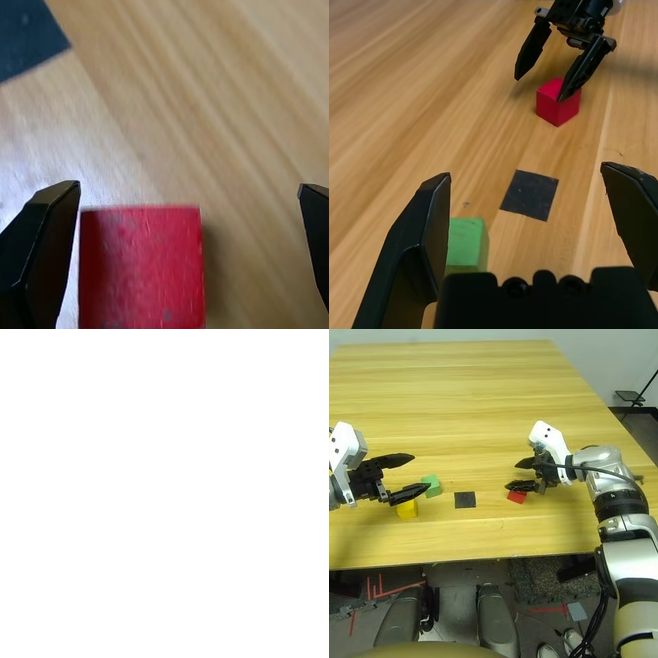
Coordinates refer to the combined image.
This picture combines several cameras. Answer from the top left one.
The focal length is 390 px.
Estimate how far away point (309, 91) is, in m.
0.176
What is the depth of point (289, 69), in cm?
17.9
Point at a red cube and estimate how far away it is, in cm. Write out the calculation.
Location: (142, 269)
Endpoints: (79, 269), (204, 267)
Size in pixels = sqrt((204 - 79)^2 + (269 - 267)^2) = 125 px
True size: about 3.9 cm
Distance = focal length * true size / size in pixels = 390 * 3.9 / 125 = 12.2 cm
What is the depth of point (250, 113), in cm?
17.4
